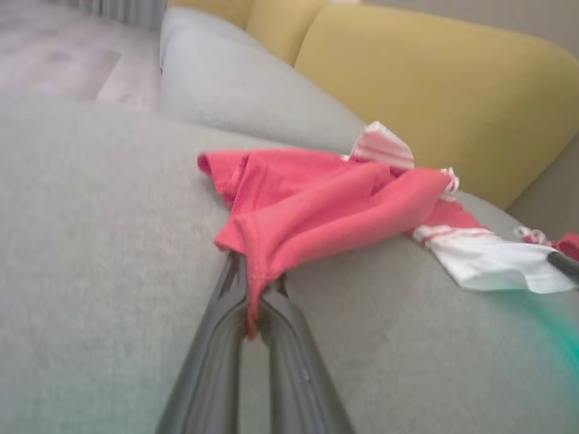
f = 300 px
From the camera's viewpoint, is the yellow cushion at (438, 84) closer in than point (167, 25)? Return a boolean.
true
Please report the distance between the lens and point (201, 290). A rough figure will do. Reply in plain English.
The z-distance from the camera to point (201, 290) is 6 inches.
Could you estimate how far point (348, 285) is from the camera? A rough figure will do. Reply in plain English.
Point (348, 285) appears at a camera distance of 8 inches.
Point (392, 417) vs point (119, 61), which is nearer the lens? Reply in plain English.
Of the two, point (392, 417) and point (119, 61), the one nearest the camera is point (392, 417).
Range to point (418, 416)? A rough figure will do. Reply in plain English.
The photo places point (418, 416) at a depth of 6 inches.
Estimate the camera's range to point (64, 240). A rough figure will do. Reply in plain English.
The distance from the camera to point (64, 240) comes out to 6 inches.
